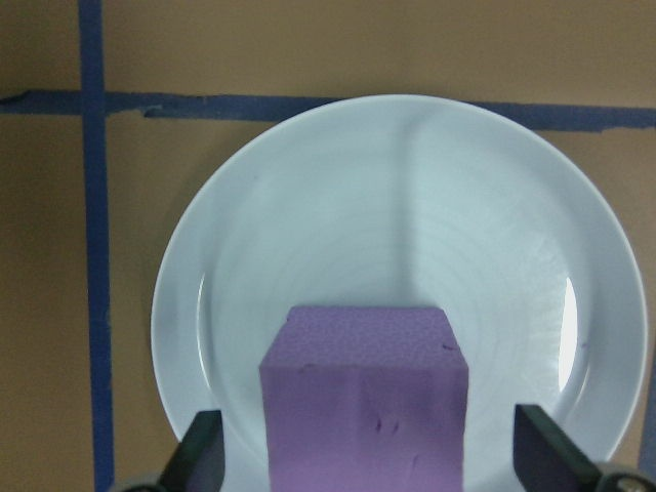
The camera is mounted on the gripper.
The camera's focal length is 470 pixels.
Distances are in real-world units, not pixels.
How far apart, point to point, are pixel (216,338) and pixel (250,433)? Use a full sentence.
=> In the real scene, pixel (216,338) and pixel (250,433) are separated by 4.5 centimetres, point to point.
The purple block and pixel (309,162): which is further from the camera? Use a full sentence.
=> In terms of distance to the camera, between the purple block and pixel (309,162) the larger belongs to pixel (309,162).
Between pixel (196,287) and the pale plate at pixel (410,205), what's the distance? Use a full sentence.
=> A string stretched from pixel (196,287) to the pale plate at pixel (410,205) would measure 9.5 centimetres.
